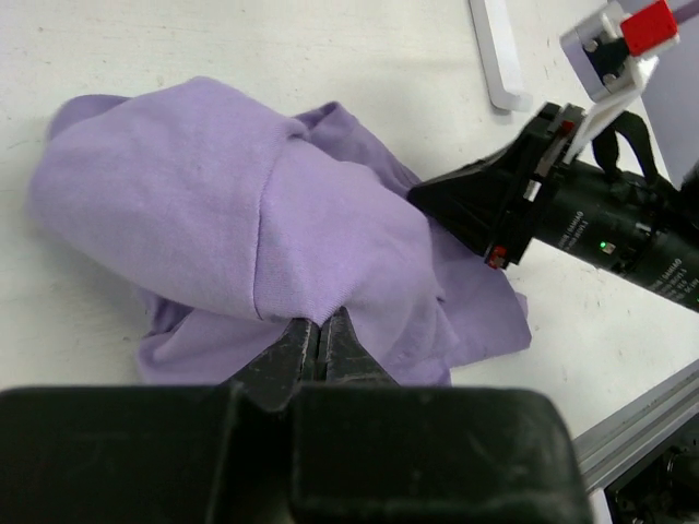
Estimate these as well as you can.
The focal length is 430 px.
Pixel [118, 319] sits 0.245 m from the camera.
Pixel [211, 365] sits 0.196 m from the camera.
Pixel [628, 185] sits 0.252 m from the camera.
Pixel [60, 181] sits 0.175 m from the camera.
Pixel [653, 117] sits 0.619 m from the camera.
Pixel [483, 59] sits 0.433 m from the camera.
